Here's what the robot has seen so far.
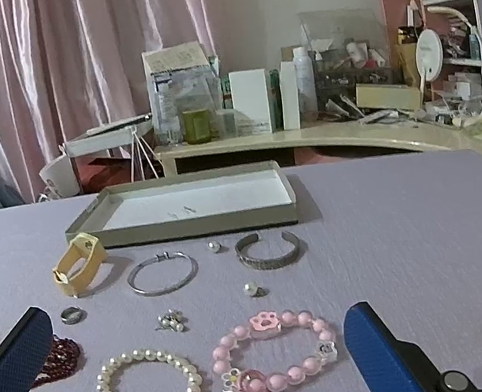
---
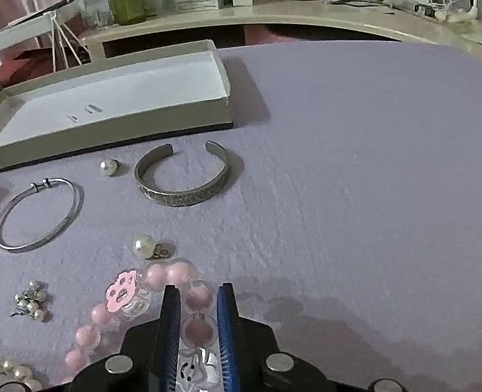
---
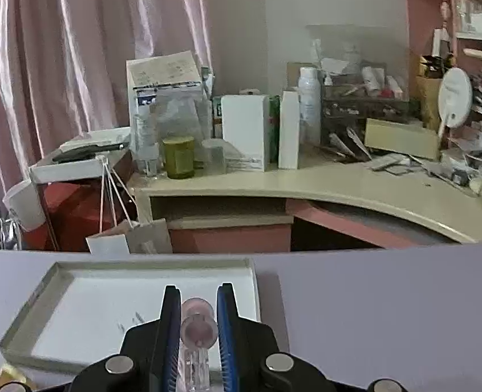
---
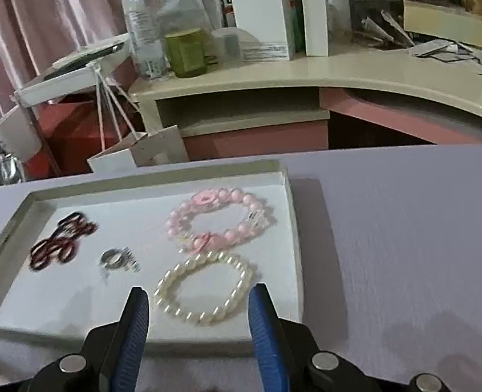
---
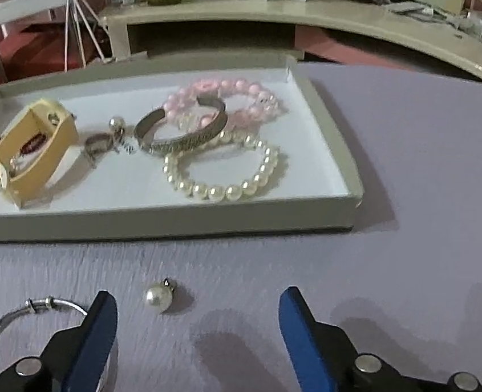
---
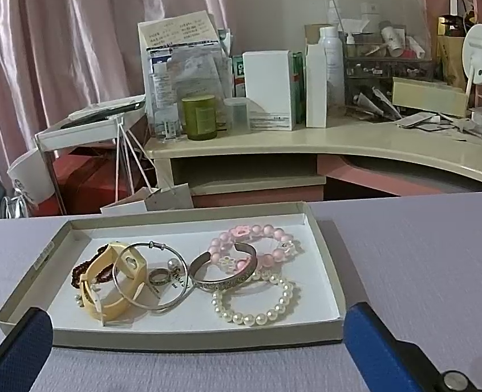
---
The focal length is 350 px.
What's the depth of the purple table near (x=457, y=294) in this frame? 276 millimeters
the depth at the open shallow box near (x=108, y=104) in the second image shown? 354 millimeters
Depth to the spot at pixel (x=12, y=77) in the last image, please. 913 millimeters
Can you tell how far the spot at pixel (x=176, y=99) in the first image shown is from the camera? 971 millimeters
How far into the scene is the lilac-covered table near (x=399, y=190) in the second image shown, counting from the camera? 220 millimeters
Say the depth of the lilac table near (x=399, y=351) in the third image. 338 millimeters
